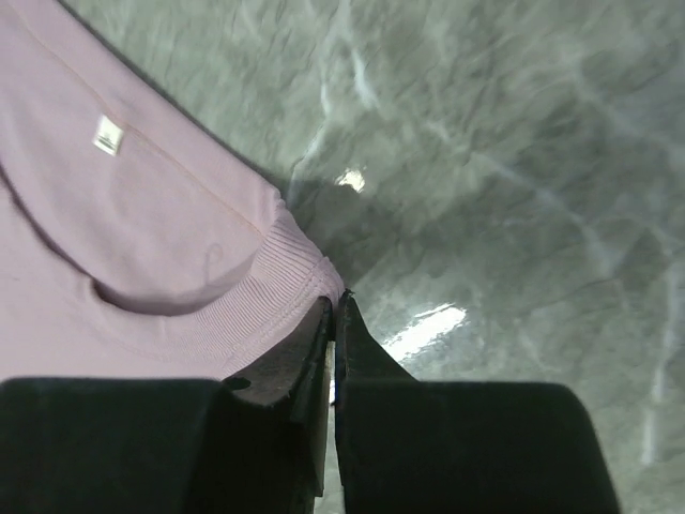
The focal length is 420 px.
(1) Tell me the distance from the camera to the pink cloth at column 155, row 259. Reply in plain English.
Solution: It's 20.4 cm away.
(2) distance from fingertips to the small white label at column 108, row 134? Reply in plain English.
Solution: Around 13.4 cm to the small white label at column 108, row 134.
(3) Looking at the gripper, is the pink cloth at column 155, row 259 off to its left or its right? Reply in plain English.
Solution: Looks like left.
